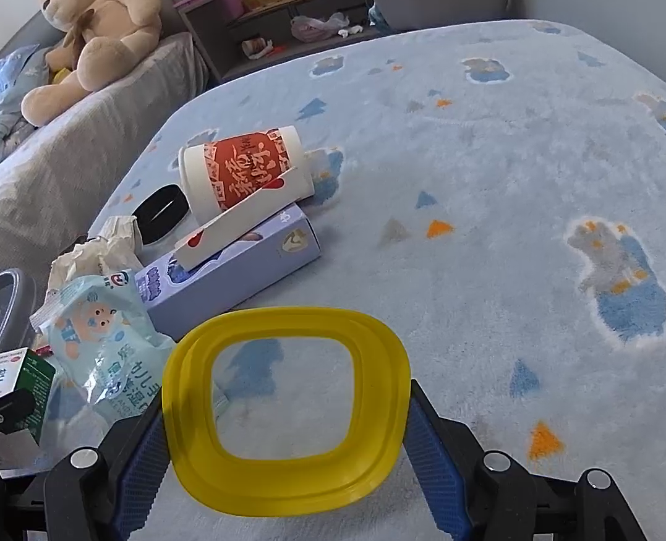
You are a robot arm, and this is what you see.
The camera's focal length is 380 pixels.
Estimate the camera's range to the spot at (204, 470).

9.7 cm

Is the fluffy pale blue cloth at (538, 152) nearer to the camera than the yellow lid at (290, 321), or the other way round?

The yellow lid

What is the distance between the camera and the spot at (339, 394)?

16.5 cm

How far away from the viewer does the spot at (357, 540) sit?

11.8 cm

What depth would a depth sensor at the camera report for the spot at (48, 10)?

101.5 cm

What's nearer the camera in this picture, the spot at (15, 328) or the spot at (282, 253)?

The spot at (282, 253)

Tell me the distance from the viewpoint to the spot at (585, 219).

18.9 cm

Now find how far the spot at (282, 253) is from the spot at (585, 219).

18.3 cm

